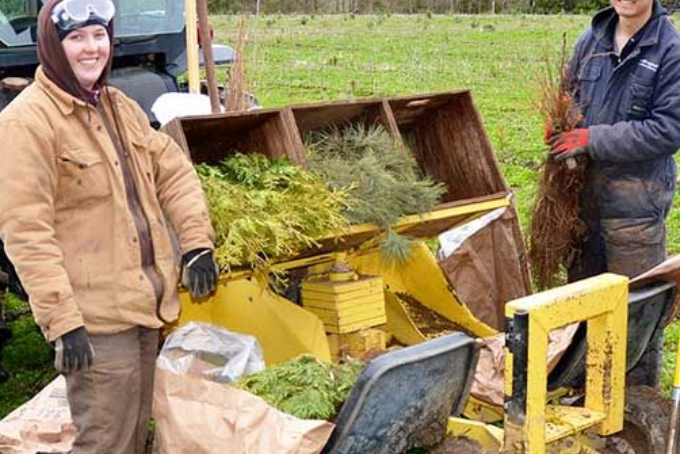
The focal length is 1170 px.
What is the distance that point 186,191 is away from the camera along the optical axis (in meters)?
3.82

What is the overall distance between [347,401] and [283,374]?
34 centimetres

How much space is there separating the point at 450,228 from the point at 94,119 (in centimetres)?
185

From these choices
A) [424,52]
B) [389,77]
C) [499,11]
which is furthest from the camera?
[499,11]

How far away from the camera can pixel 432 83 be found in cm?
1585

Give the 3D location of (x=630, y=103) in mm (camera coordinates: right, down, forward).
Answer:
(1133, -482, 4635)

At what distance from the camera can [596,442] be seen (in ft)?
14.0

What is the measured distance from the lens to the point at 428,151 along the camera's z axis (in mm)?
5217

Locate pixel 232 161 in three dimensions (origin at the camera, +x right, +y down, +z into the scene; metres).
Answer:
(-0.41, -0.25, 4.47)

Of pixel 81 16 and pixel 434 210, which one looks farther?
pixel 434 210

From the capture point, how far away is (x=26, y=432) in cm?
408

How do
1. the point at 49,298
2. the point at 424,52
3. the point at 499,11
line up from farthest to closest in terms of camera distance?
the point at 499,11, the point at 424,52, the point at 49,298

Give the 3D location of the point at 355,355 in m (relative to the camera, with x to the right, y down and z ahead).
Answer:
(0.06, 0.51, 4.61)

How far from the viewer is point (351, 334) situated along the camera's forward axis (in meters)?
4.60

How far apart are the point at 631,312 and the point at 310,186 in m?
1.24

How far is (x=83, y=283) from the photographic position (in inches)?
137

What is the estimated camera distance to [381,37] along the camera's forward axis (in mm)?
24233

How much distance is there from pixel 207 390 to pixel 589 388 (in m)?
1.36

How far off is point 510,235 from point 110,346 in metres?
2.06

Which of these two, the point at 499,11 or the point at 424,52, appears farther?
the point at 499,11

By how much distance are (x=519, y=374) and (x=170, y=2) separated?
2.81m

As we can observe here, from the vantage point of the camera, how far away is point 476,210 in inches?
189
